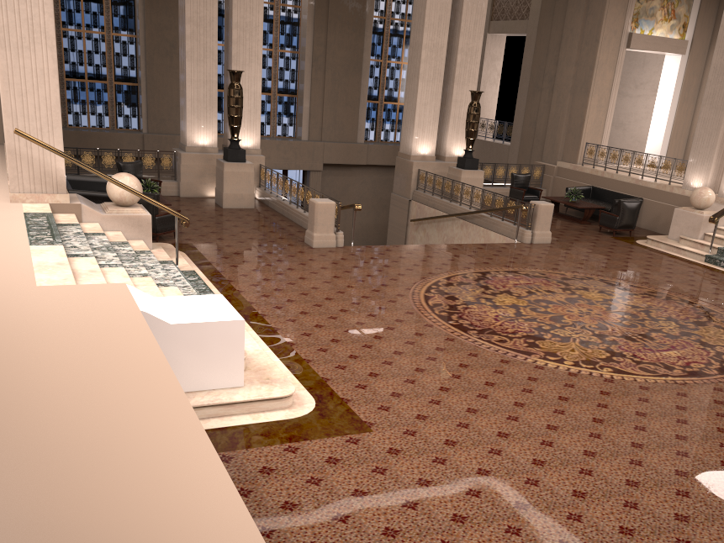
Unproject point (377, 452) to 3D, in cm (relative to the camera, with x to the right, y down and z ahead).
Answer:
(14, 154, 617)

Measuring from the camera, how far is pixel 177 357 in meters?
6.61

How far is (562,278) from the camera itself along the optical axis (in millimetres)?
12794

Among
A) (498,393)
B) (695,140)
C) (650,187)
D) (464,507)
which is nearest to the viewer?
(464,507)

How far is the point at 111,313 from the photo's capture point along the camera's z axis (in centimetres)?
617

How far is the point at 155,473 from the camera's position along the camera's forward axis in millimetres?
3773

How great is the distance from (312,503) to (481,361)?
12.1ft

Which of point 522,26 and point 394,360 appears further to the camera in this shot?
point 522,26

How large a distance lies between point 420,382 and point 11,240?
471cm

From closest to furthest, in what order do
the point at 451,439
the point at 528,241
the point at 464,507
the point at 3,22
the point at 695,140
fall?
the point at 464,507 < the point at 451,439 < the point at 3,22 < the point at 528,241 < the point at 695,140

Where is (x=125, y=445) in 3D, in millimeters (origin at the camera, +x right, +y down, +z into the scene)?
(-1310, 963, 4037)

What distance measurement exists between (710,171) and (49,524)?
1682cm

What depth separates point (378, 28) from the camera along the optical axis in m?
26.4

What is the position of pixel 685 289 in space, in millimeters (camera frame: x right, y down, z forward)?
(5569, 311, 12722)

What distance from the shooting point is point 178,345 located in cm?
658

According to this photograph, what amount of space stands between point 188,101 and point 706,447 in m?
13.7

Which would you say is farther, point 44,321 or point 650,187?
point 650,187

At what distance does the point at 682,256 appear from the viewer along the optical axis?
15.4m

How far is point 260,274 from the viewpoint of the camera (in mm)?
11434

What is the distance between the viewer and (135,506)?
347 centimetres

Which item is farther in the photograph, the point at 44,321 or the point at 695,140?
the point at 695,140

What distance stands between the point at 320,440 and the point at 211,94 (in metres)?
12.7

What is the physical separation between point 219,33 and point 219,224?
11.6 m
